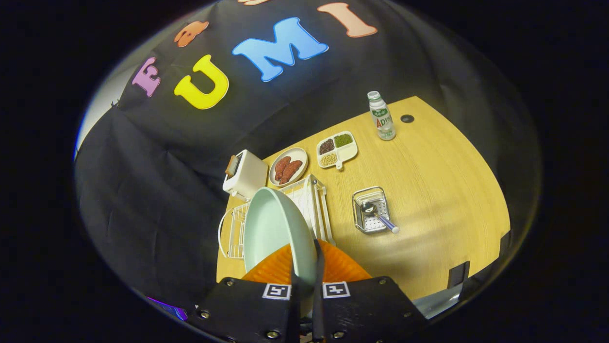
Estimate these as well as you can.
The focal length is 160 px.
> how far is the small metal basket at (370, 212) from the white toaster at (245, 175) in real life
494 millimetres
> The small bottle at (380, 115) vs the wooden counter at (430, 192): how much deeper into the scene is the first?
107 millimetres
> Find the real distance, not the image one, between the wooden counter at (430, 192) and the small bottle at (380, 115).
294 millimetres
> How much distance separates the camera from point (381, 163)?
471 millimetres
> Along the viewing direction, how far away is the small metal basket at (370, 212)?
355 millimetres
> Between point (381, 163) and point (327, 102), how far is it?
460 millimetres
